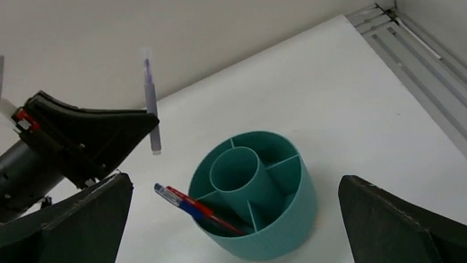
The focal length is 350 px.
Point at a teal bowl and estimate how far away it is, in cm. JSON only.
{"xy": [255, 179], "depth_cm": 38.4}
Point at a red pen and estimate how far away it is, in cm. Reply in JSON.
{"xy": [209, 213], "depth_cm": 41.6}
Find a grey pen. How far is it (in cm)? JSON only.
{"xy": [149, 84], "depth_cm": 39.0}
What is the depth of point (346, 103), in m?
0.551
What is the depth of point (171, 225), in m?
0.542
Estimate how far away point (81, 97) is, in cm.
74.1
